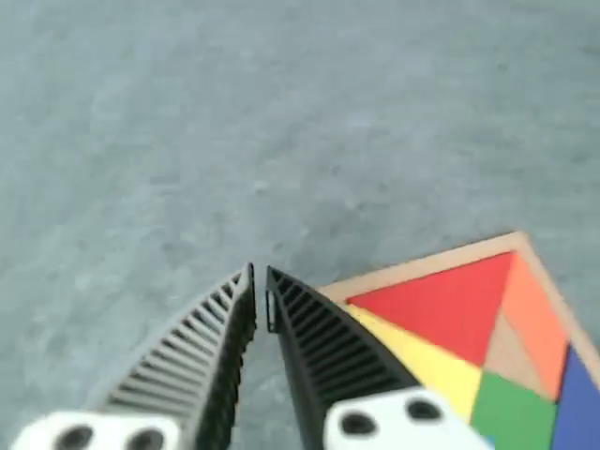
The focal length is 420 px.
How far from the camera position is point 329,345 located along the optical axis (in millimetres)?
96

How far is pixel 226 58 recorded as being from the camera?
293mm

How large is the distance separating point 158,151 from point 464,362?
200 mm

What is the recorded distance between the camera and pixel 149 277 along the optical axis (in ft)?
0.698

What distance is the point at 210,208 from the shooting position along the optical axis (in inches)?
9.25

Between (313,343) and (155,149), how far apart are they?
0.192m

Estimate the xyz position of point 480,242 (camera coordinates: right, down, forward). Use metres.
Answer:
(0.102, 0.009, 0.238)

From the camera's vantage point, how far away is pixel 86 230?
0.223 metres

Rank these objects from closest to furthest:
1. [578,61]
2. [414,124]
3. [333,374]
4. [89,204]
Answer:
[333,374] → [89,204] → [414,124] → [578,61]

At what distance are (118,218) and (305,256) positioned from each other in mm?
102

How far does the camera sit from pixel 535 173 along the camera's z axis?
266 millimetres

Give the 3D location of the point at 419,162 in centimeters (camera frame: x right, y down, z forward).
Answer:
(7.5, -4.0, 26.3)

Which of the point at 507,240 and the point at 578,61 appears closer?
the point at 507,240

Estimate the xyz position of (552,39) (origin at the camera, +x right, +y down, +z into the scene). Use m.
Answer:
(0.201, -0.147, 0.334)

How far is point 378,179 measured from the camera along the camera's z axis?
0.254 m

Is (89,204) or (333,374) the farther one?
(89,204)

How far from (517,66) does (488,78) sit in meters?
0.030

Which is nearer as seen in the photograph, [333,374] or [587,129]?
[333,374]

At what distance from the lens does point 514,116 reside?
28.9 cm

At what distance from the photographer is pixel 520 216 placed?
9.84 inches

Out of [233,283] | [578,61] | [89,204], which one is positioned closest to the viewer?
[233,283]

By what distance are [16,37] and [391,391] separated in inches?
13.17

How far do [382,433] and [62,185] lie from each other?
0.226 m
